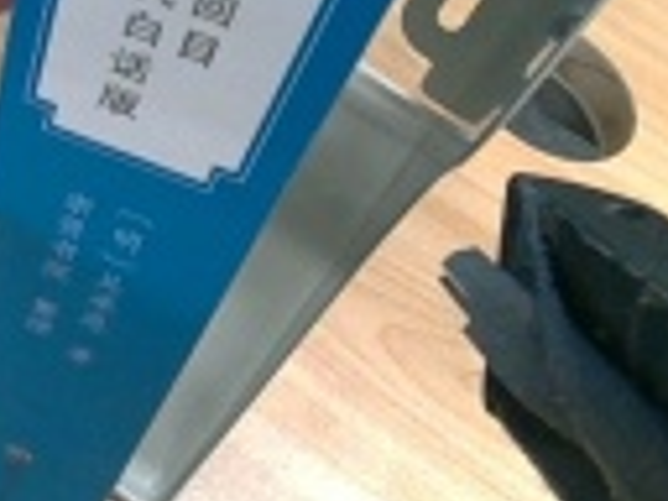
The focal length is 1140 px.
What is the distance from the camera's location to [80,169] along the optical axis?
0.105 m

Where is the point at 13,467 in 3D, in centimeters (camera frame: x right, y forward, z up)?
(-4.6, 16.2, -3.2)

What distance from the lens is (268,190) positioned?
102mm

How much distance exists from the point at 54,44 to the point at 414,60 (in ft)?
0.714

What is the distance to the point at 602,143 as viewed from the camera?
318 millimetres

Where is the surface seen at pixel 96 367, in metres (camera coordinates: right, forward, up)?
(-0.028, 0.133, -0.014)

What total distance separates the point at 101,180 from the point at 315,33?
0.094 feet

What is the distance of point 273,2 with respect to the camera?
0.086 meters

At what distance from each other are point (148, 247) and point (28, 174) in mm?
14

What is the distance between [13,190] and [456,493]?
156 millimetres

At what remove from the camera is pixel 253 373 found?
234 mm

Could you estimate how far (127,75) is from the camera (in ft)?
0.308

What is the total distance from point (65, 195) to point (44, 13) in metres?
0.023

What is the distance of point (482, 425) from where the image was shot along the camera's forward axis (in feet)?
0.840

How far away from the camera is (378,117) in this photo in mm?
287

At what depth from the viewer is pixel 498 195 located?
0.294 metres

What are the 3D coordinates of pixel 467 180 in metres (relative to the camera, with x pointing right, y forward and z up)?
(0.031, 0.293, 0.018)
